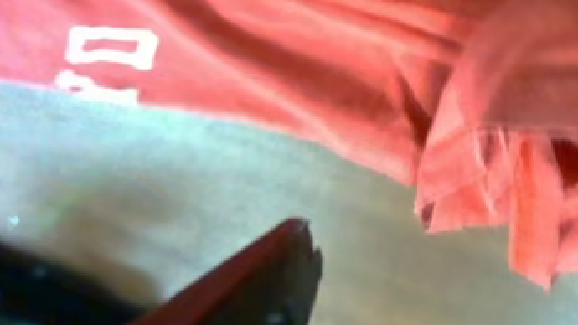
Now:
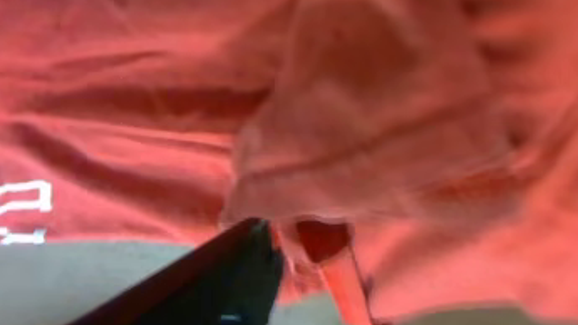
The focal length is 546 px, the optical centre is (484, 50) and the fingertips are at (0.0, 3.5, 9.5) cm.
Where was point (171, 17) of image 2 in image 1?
out of view
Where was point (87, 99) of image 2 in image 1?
out of view
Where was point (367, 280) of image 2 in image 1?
[567, 221]
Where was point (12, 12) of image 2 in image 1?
out of view
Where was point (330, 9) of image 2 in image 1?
out of view
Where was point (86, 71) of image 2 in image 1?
out of view
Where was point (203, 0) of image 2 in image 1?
out of view
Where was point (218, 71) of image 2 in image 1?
out of view
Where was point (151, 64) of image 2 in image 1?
out of view
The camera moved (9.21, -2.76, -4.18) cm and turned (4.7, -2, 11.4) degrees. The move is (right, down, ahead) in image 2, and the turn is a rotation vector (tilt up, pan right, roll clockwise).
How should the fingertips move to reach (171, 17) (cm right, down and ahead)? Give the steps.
Same point in image 1: out of view, so can't triangulate
Depth ≈ 19.7 cm
Right of the camera = (x − centre x) × depth ÷ focal length = (171 − 484) × 19.7 ÷ 546 = -11.3 cm
Down from the camera = (y − centre y) × depth ÷ focal length = (17 − 50) × 19.7 ÷ 546 = -1.2 cm
From the fingertips = (right, down, depth) − fingertips = (-11.3, -1.2, 19.7) − (0.0, 3.5, 9.5) = (-11.3, -4.7, 10.2) cm
Is that point where the fingertips would close? no
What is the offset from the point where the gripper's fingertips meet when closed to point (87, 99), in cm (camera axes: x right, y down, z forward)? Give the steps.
Same point in image 1: out of view, so can't triangulate
Depth ≈ 22.4 cm
Right of the camera ≈ -16.5 cm
Down from the camera ≈ 2.1 cm
From the fingertips = (right, down, depth) − fingertips = (-16.5, 2.1, 22.4) − (0.0, 3.5, 9.5) = (-16.5, -1.4, 12.9) cm
Is that point where the fingertips would close? no
